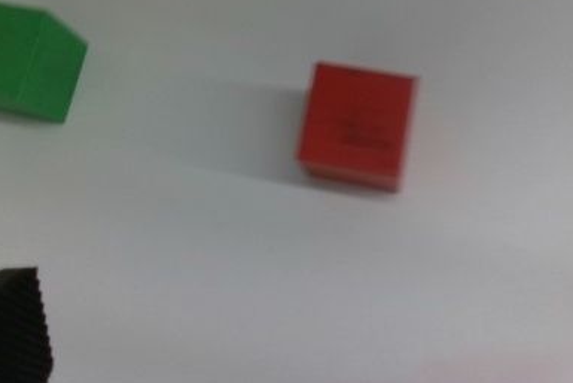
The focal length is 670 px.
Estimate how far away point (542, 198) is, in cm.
34.6
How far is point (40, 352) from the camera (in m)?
0.117
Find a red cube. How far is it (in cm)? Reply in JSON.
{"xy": [356, 125], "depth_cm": 31.6}
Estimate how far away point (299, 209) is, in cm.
36.3
